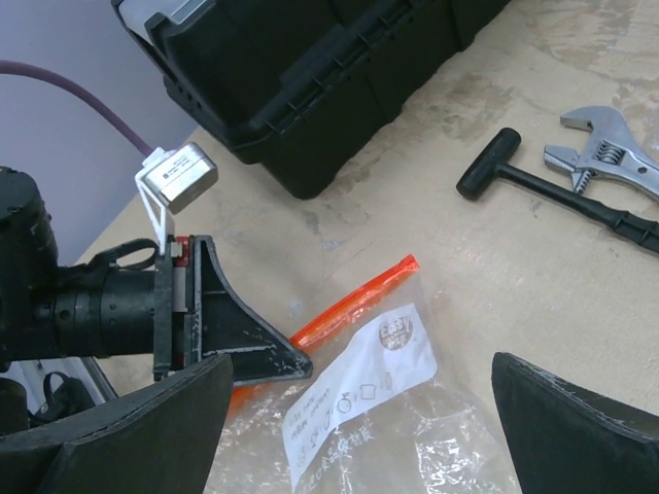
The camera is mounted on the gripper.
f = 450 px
Quick sanity check: the surface at (443, 226) more than 300 millimetres out from the camera?
Answer:
yes
Range to the surface at (471, 322)? [mm]
Answer:
342 millimetres
What's the 3D distance the surface at (471, 322) to the surface at (371, 72)? [mm]
Answer:
245 millimetres
For the surface at (524, 376) and the surface at (371, 72), which is farther from the camera?
Answer:
the surface at (371, 72)
Could you figure out which of the surface at (134, 76) and the surface at (554, 352) is farther away?
Answer:
the surface at (134, 76)
How far is the surface at (362, 402) from where the picture was taken? [mm]
Answer:
284 millimetres
